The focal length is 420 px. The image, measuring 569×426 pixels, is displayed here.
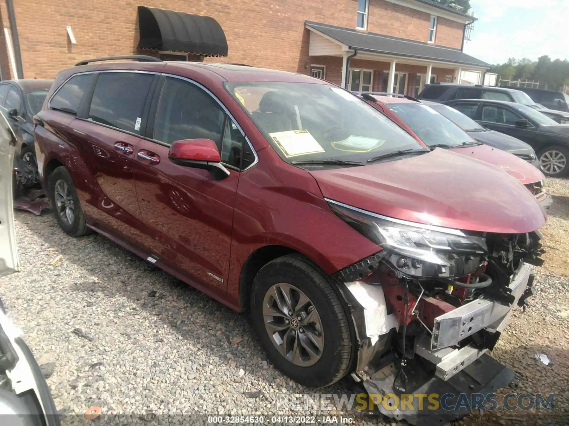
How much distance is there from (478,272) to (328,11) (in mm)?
19078

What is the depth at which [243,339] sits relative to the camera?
10.3 feet

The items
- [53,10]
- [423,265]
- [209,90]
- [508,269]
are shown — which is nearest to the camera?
[423,265]

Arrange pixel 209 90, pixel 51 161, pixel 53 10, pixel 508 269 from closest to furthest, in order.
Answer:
pixel 508 269 → pixel 209 90 → pixel 51 161 → pixel 53 10

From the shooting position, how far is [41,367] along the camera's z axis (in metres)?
2.76

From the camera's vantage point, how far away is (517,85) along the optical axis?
44.9m

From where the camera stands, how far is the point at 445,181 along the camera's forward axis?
261 centimetres

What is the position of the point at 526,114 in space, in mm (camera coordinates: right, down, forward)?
(5789, -2371, 9953)

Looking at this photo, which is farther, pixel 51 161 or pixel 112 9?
pixel 112 9

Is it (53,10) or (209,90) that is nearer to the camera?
(209,90)

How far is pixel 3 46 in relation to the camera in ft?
33.8

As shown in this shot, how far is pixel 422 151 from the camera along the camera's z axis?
3336mm

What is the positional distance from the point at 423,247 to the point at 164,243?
2132 mm

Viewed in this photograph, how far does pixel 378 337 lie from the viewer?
228 centimetres

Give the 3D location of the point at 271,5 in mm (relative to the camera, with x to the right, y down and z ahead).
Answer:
(-491, -8116, 16219)

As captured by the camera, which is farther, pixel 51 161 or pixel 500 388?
pixel 51 161

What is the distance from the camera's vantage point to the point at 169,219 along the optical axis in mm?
3314

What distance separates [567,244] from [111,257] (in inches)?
224

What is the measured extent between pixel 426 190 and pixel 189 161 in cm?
151

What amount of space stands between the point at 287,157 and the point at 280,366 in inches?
54.2

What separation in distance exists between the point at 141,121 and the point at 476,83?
102 ft

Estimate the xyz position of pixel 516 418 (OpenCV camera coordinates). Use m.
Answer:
(1.41, 1.25, 2.52)

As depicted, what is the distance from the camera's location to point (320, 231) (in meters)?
2.35
